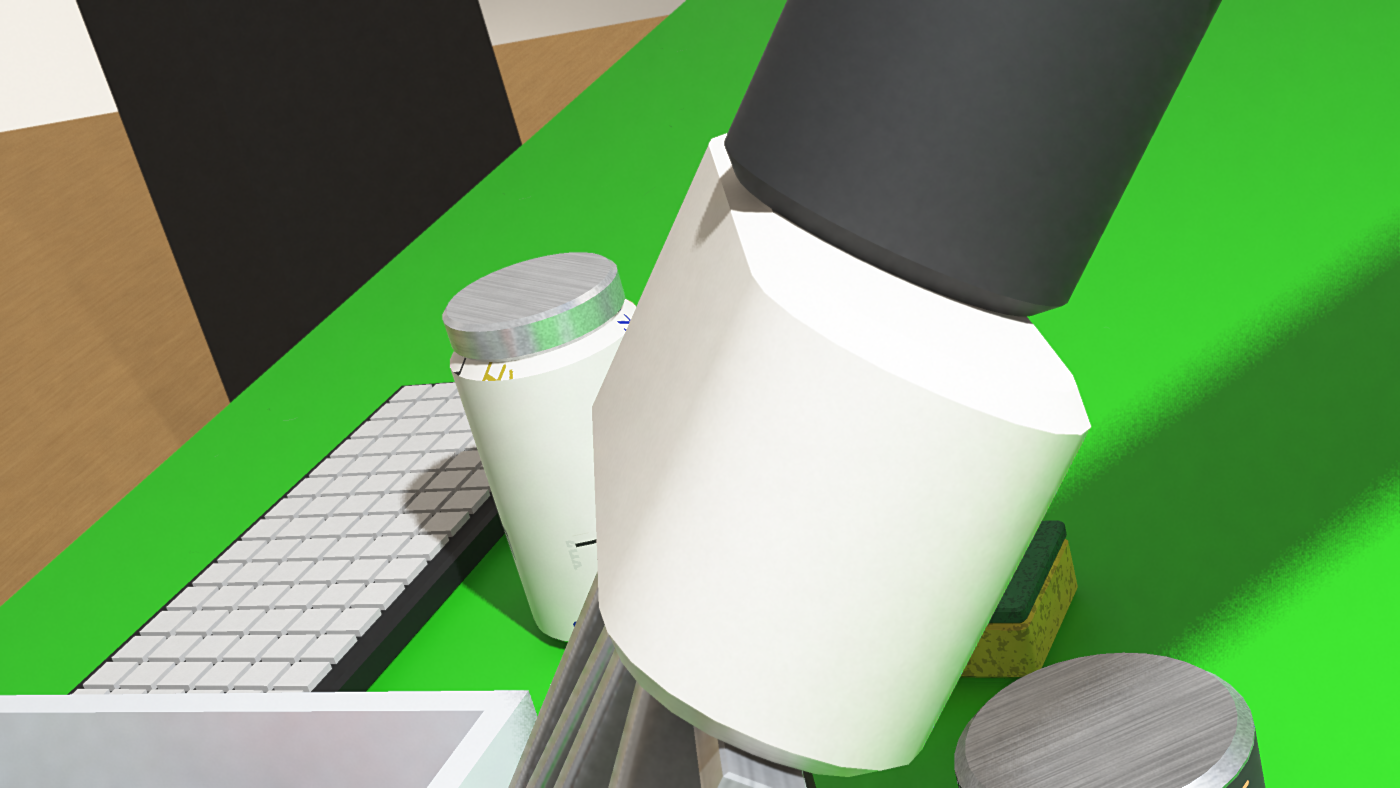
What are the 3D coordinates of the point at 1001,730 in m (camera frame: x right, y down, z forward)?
(0.087, 0.097, 0.580)

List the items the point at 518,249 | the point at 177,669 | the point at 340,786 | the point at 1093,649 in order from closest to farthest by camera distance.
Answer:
the point at 340,786 < the point at 1093,649 < the point at 177,669 < the point at 518,249

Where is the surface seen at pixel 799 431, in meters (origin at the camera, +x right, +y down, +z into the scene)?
(0.011, 0.004, 0.214)

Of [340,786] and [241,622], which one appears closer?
[340,786]

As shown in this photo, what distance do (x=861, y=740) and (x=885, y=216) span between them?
0.06 m

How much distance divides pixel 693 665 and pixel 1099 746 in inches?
14.35

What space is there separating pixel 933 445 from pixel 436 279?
1.02 metres

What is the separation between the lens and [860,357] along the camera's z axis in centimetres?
21.0

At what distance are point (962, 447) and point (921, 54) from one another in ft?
0.16

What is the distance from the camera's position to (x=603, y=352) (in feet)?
2.33

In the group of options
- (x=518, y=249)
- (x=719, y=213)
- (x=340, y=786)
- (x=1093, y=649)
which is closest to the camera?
(x=719, y=213)

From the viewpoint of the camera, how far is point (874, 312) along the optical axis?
0.711 feet

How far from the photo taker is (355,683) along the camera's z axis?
762 millimetres

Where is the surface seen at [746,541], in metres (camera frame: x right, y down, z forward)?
(0.005, 0.016, 0.218)

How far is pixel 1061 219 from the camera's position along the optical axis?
0.24 metres

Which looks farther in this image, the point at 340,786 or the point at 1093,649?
the point at 1093,649

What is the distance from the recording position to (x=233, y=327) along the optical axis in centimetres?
230.6

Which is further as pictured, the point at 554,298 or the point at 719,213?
the point at 554,298

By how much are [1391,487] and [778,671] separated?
1.806 ft

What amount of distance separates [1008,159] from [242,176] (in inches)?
80.85

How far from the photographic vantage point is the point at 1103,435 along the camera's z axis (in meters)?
0.81

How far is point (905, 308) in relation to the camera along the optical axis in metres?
0.23

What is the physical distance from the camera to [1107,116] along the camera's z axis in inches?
9.34
